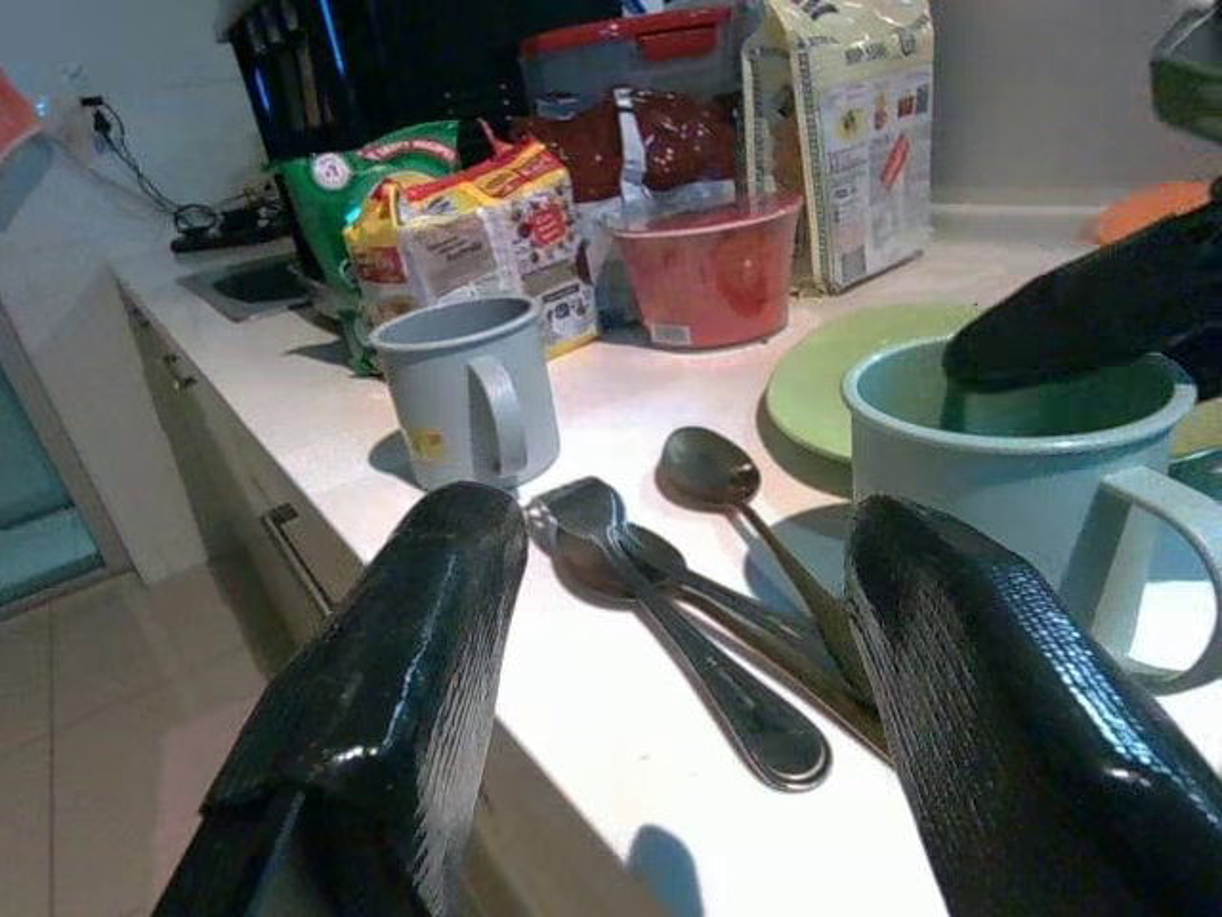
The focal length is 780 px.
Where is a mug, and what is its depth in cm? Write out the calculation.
Location: (464, 363)
Endpoints: (395, 406), (549, 384)
Size in the image = √((549 - 395)² + (406 - 384)²) = 156 px
Real size ≈ 7.4 cm
Depth = focal length × real size / size in the image = 780 × 7.4 / 156 = 37.0 cm
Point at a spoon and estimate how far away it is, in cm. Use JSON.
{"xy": [783, 746], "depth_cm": 20.8}
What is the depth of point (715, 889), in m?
0.178
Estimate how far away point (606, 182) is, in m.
0.556
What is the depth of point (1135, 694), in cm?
6.1
